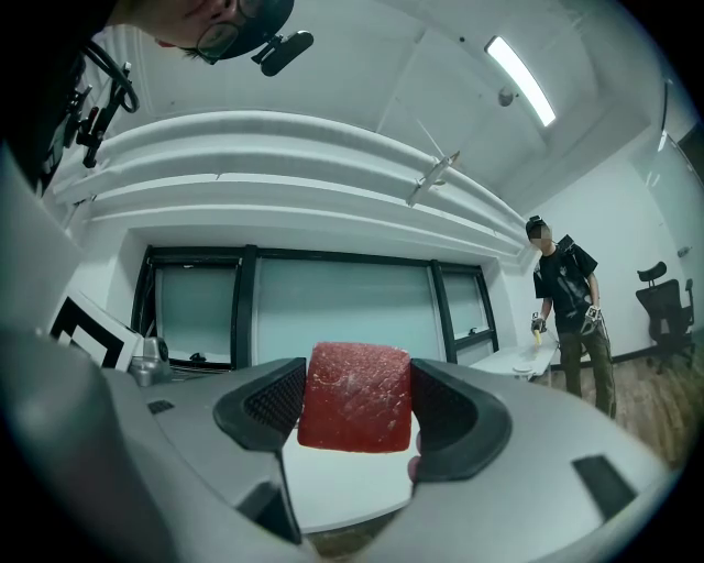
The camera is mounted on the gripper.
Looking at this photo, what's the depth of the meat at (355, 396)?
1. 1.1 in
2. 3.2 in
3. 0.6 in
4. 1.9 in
2
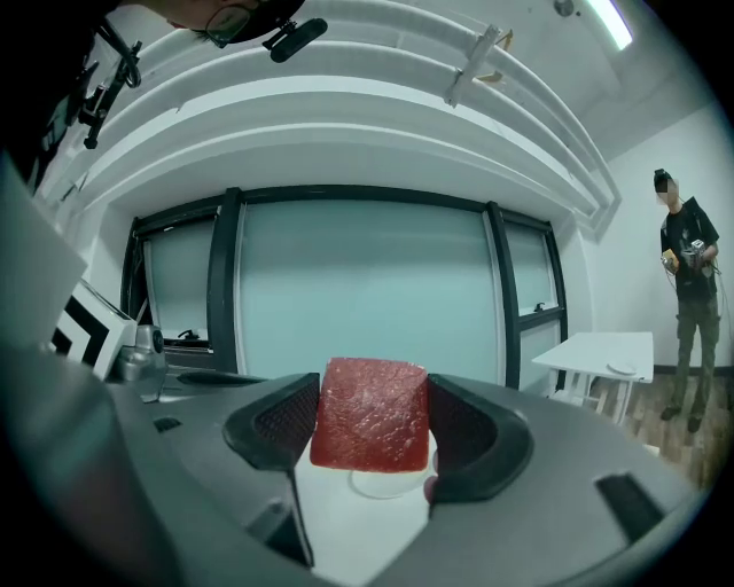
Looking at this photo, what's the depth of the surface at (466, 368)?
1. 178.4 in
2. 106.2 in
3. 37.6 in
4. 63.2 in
3
